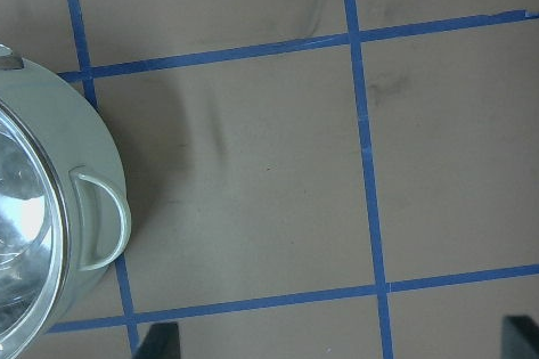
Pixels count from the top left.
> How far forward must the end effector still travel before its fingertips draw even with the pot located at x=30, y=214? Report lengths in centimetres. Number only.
28.1
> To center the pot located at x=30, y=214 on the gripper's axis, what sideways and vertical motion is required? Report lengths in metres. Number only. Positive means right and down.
[-0.238, 0.035]
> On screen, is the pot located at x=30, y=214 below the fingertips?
no
